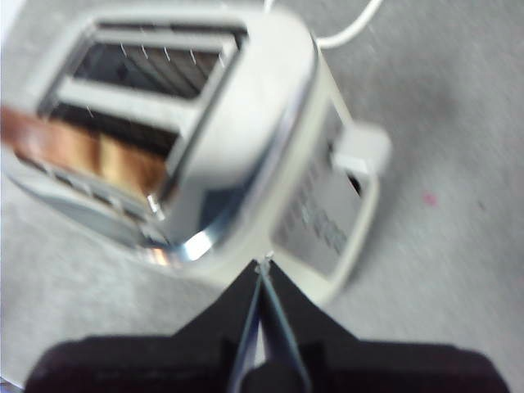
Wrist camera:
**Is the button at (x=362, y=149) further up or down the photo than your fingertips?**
The button at (x=362, y=149) is further up in the photo.

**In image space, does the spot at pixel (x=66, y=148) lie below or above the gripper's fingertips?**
The spot at pixel (x=66, y=148) appears above the gripper's fingertips in the photo.

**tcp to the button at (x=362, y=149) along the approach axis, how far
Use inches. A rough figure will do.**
Roughly 3 inches.

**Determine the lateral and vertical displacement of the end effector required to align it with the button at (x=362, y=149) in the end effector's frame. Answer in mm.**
Go 51 millimetres right and 23 millimetres up.

